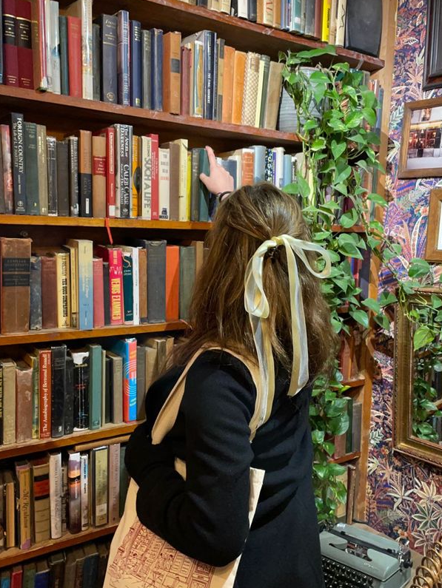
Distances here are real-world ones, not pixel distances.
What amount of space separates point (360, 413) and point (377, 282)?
1.70 ft

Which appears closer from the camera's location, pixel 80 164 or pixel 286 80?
pixel 80 164

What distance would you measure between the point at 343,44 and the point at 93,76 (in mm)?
931

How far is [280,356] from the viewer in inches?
41.9

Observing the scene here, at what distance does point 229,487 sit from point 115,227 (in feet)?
3.07

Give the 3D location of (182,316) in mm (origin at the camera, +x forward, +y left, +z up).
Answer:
(1740, 119, -72)

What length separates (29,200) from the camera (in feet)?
4.70

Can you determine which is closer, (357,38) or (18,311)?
(18,311)

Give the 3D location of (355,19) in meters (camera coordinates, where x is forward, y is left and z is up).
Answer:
(1.96, -0.46, 0.94)

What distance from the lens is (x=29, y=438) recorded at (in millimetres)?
1480

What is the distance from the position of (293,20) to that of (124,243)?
887 mm

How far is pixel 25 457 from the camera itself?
155 cm

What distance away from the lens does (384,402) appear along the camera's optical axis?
2.17 metres

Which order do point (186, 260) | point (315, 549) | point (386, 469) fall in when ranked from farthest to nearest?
1. point (386, 469)
2. point (186, 260)
3. point (315, 549)

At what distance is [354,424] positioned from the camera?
219 centimetres

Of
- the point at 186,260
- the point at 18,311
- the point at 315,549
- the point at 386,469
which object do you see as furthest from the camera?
the point at 386,469

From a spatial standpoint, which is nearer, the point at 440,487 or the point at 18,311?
the point at 18,311

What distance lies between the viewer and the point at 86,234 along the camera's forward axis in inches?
68.0

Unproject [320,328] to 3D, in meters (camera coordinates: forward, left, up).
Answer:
(1.19, -0.21, -0.07)

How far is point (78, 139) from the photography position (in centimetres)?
150

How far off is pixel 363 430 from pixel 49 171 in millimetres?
1523

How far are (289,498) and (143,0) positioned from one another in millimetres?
1311

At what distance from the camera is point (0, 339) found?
1.39 meters
